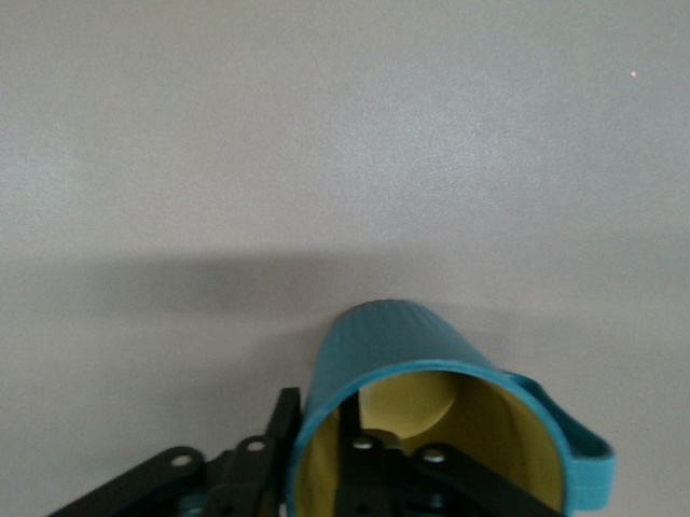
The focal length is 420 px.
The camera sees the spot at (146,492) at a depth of 97 mm.
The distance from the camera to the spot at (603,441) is 142 mm.
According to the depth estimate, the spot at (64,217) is 200 mm from the camera.
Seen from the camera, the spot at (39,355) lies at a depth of 208 mm.
